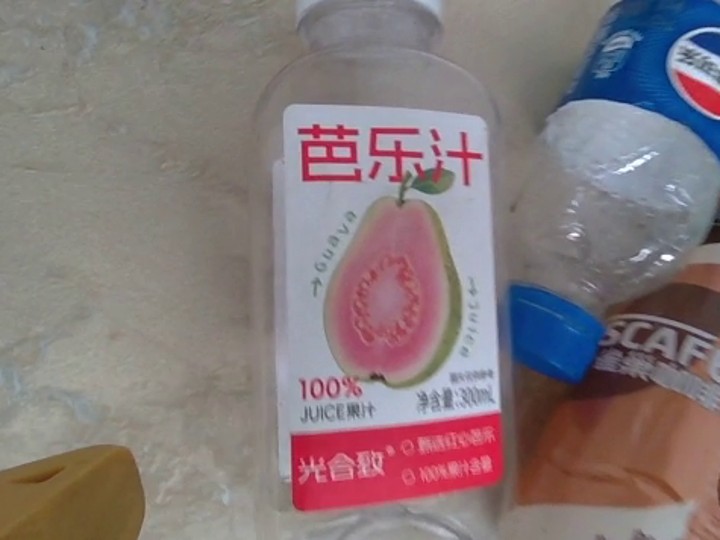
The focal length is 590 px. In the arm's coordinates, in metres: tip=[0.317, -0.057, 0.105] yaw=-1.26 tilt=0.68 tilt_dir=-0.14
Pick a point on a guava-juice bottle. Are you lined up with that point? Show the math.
Guava-juice bottle: pixel (384, 376)
Spot straight below the gripper: (361, 429)
Error right in the picture ≈ 0.005 m
Error up in the picture ≈ 0.011 m
Picture right, in the arm's axes = (cos(yaw), sin(yaw)) = (cos(-1.26), sin(-1.26)) = (0.306, -0.952)
Picture up, in the arm's axes = (-sin(yaw), cos(yaw)) = (0.952, 0.306)
Move = error right × picture right + error up × picture up = 0.005 × (0.306, -0.952) + 0.011 × (0.952, 0.306) = (0.012, -0.001) m
Target = tip + move = (0.317, -0.057) + (0.012, -0.001) = (0.329, -0.058) m
Length of the move = √(0.012² + (-0.001)²) = 0.012 m
Lined up (within 0.02 m)? 0.012 < 0.02, so yes
